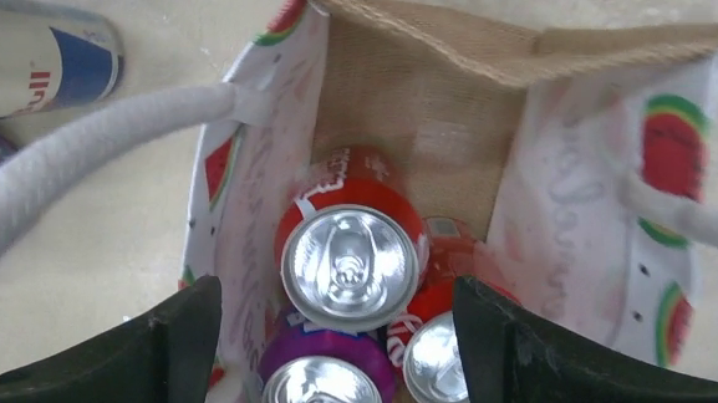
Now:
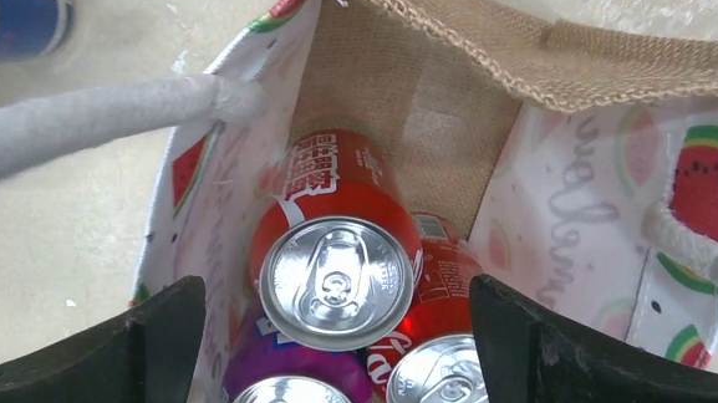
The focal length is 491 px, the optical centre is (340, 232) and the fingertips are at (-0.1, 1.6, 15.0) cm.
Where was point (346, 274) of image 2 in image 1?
[357, 260]
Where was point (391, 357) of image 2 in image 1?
[406, 339]
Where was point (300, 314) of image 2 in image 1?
[320, 299]
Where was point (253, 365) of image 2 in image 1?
[283, 350]
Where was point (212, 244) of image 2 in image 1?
[246, 246]
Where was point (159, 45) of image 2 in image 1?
[195, 83]
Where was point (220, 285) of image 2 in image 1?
[256, 287]
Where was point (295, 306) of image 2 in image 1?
[315, 292]
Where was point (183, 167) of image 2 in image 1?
[214, 165]
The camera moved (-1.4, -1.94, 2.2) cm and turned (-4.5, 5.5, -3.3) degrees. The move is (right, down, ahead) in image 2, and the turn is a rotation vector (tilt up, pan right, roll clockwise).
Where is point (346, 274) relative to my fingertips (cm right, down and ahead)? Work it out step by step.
Match in image 1: (357, 260)
Lens distortion: small
Corrected for the turn = (357, 260) rotated by (4.5, -5.5, 3.3) degrees = (309, 221)
Shift in y = 221 - 274 = -53 px
Pixels from centre = 221 - 232 = -11 px
Depth = (focal length × move down - pixels from centre × move ahead) / shift = (491 × (-1.94) - (-11) × 2.2) / (-53) = (-952.54 - (-24.2)) / (-53) = -928.34 / (-53) = 17.5 cm
Right of the camera = (x - centre x) × depth / focal length = (346 - 340) × 17.5 / 491 = 0.2 cm
Down from the camera = (y - centre y) × depth / focal length = (274 - 232) × 17.5 / 491 = 1.5 cm
From the fingertips = (right, down, depth) - fingertips = (0.2, 1.5, 17.5) - (-0.1, 1.6, 15.0) = (0.3, -0.1, 2.5) cm
Between the fingers? no
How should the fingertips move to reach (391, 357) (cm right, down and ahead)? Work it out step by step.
Match in image 1: (406, 339)
Lens distortion: small
Corrected for the turn = (406, 339) rotated by (4.5, -5.5, 3.3) degrees = (353, 301)
Shift in y = 301 - 357 = -56 px
Pixels from centre = 301 - 232 = 69 px
Depth = (focal length × move down - pixels from centre × move ahead) / shift = (491 × (-1.94) - 69 × 2.2) / (-56) = (-952.54 - 151.8) / (-56) = -1104.34 / (-56) = 19.7 cm
Right of the camera = (x - centre x) × depth / focal length = (391 - 340) × 19.7 / 491 = 2.0 cm
Down from the camera = (y - centre y) × depth / focal length = (357 - 232) × 19.7 / 491 = 5.0 cm
From the fingertips = (right, down, depth) - fingertips = (2.0, 5.0, 19.7) - (-0.1, 1.6, 15.0) = (2.1, 3.4, 4.7) cm
Between the fingers? no
